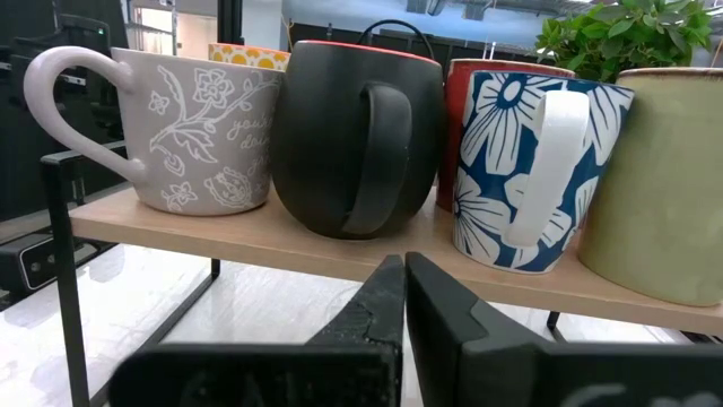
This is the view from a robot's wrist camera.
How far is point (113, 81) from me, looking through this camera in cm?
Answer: About 18.3cm.
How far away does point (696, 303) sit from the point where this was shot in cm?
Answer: About 19.1cm.
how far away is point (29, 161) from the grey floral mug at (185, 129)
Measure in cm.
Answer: About 298.7cm.
